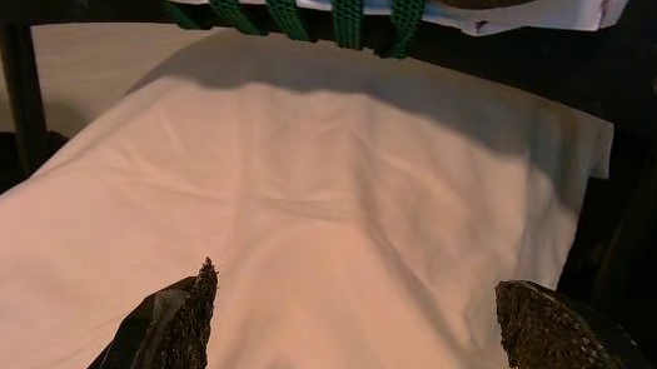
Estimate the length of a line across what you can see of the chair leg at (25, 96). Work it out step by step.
True size ≈ 1.9 cm
Opposite edges: (11, 99), (40, 95)
Size in the image = √((40 - 11)² + (99 - 95)²) = 29 px
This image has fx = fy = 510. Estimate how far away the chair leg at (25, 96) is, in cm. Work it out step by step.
Depth = focal length × true size / size in the image = 510 × 1.9 / 29 = 33.4 cm
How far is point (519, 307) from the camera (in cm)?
10.3
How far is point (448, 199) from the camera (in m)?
0.268
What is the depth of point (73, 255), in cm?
24.3
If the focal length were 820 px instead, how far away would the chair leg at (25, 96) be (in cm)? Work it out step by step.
Depth = focal length × true size / size in the image = 820 × 1.9 / 29 = 53.7 cm
